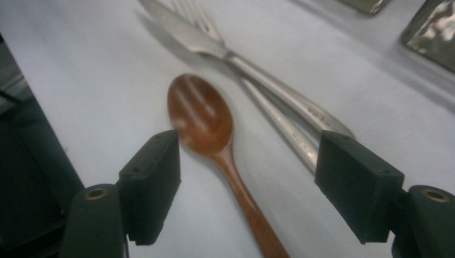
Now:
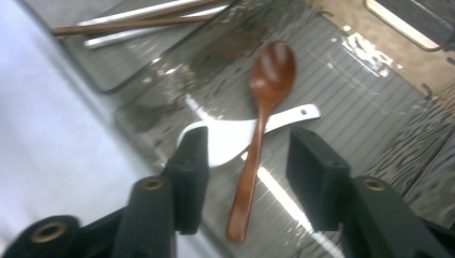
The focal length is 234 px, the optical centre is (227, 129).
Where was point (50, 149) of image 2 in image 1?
out of view
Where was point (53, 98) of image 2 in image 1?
out of view
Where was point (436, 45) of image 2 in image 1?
out of view
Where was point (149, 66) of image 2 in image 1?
out of view
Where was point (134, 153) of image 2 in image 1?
out of view
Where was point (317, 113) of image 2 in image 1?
out of view
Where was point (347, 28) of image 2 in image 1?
out of view
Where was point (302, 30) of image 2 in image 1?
out of view
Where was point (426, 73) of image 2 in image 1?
out of view
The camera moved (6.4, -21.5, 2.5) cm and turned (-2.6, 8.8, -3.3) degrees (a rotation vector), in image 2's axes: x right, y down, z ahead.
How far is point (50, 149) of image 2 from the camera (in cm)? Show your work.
In image 1: out of view, so can't triangulate
Estimated depth ≈ 21.2 cm
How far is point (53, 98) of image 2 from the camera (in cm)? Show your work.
In image 1: out of view, so can't triangulate
Estimated depth ≈ 23.0 cm
